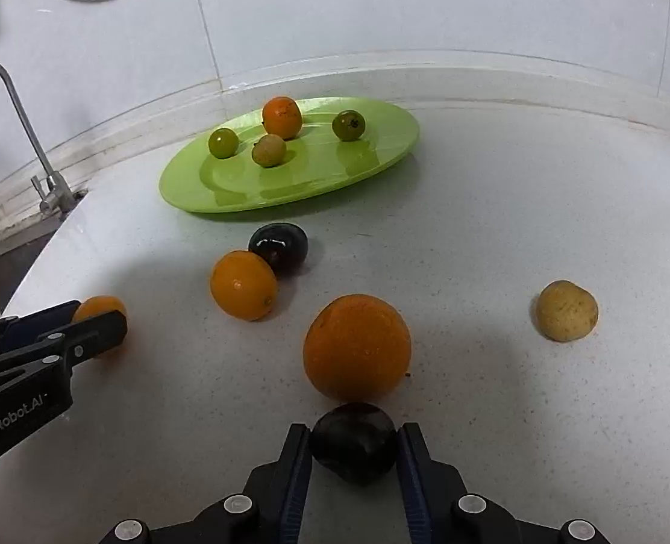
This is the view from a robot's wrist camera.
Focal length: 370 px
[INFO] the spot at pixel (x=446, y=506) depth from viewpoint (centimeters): 7
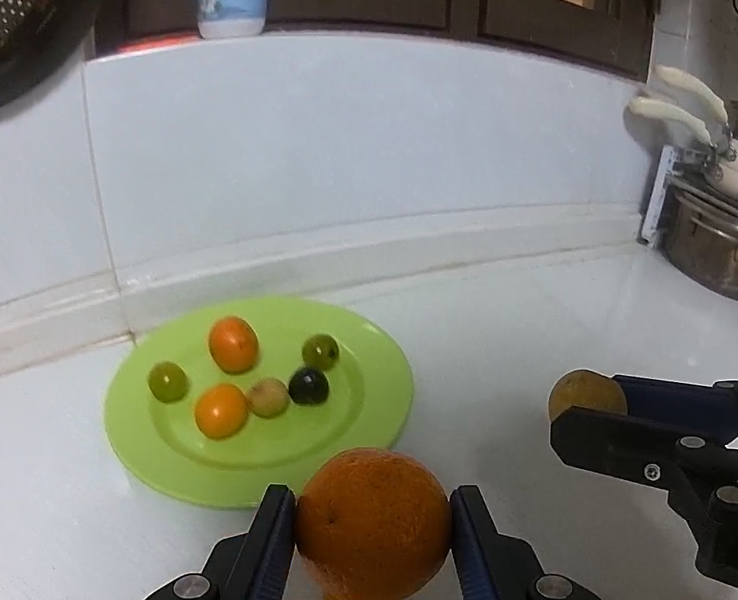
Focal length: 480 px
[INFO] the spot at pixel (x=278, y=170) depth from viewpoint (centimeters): 41
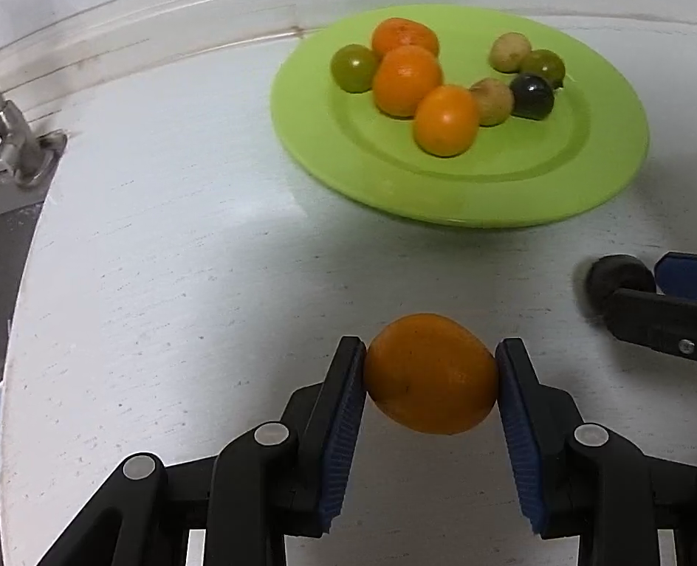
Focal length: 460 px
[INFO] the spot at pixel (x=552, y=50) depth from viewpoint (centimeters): 26
